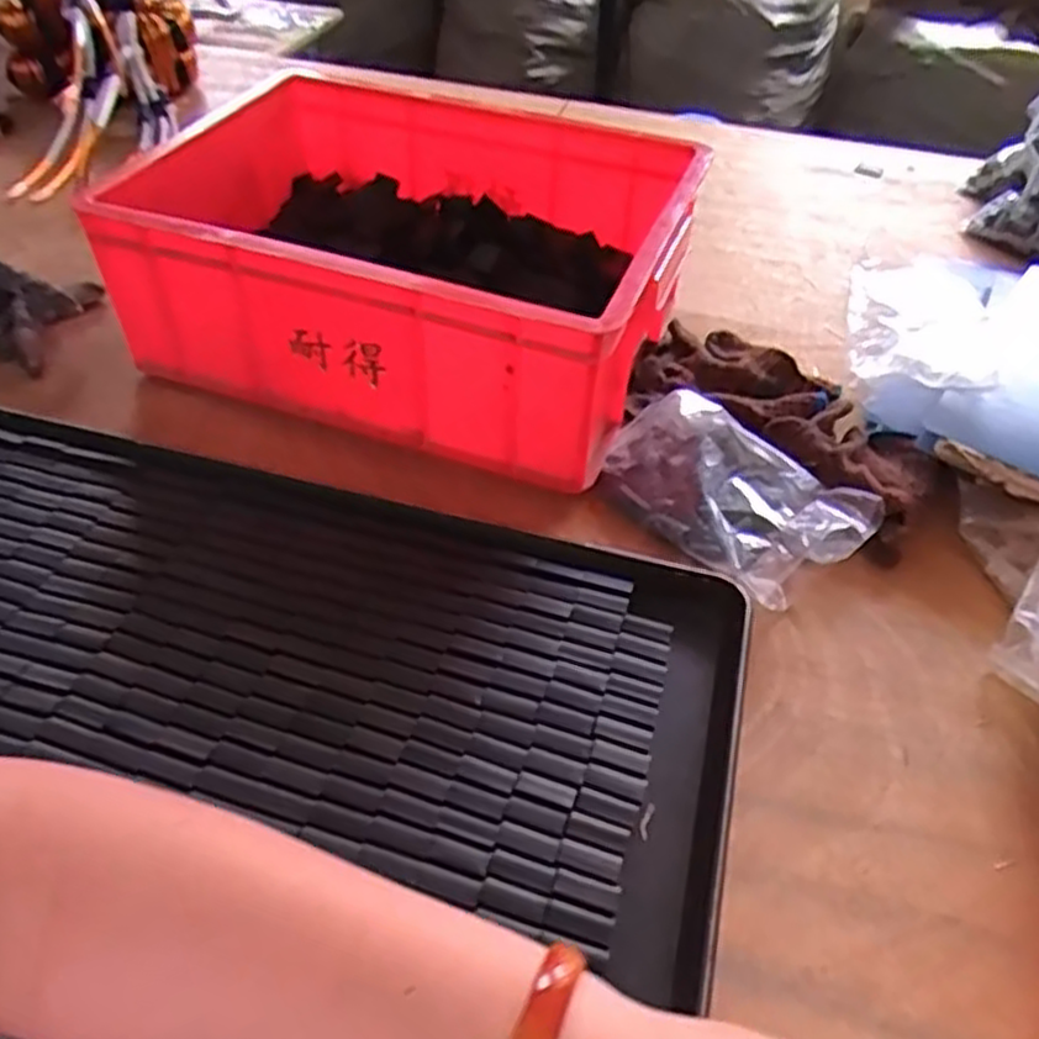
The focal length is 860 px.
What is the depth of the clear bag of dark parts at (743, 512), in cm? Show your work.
Edge pixels: (621, 428), (847, 559)
Physical span: about 18.4 cm
Apparent span = sqrt((847 - 621)^2 + (559 - 428)^2) = 261 px
Depth = focal length * physical span / apparent span = 860 * 18.4 / 261 = 60.6 cm
